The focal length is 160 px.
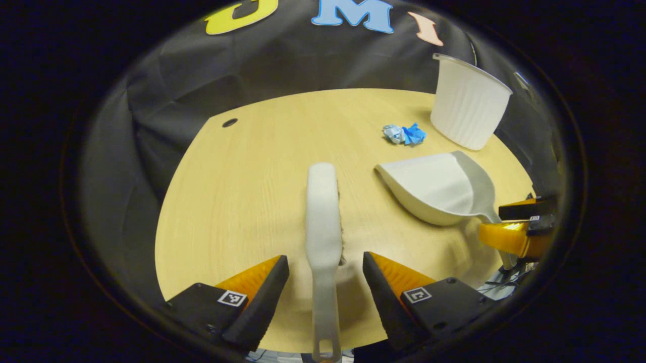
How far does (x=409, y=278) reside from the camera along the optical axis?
0.081m

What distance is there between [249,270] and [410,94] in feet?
2.780

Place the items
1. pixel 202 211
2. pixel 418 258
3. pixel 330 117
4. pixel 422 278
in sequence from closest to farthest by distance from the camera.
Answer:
pixel 422 278
pixel 418 258
pixel 202 211
pixel 330 117

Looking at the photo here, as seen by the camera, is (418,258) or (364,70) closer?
(418,258)

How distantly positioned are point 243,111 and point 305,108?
0.233 meters

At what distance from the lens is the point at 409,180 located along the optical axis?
0.738 feet

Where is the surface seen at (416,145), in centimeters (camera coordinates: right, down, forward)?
(20.7, -9.5, 30.4)

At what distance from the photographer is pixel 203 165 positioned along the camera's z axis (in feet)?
0.954

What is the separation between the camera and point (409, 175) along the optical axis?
0.760ft

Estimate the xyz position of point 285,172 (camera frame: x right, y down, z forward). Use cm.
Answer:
(-6.3, -2.1, 26.2)

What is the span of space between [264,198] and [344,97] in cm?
48.6

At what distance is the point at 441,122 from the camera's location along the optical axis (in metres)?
0.318

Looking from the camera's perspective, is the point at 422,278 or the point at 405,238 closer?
the point at 422,278

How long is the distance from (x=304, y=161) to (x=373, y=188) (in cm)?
13.0

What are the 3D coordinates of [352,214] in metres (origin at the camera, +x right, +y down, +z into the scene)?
(0.039, 0.048, 0.206)

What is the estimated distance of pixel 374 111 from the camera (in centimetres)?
41.0

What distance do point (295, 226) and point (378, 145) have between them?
234 millimetres

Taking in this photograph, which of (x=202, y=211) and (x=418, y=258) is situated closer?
(x=418, y=258)

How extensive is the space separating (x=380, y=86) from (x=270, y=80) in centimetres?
46.3

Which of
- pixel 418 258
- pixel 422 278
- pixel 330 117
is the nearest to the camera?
pixel 422 278

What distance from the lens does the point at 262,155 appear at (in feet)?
0.969

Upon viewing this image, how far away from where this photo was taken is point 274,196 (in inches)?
9.01

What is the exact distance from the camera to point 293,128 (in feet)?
1.164
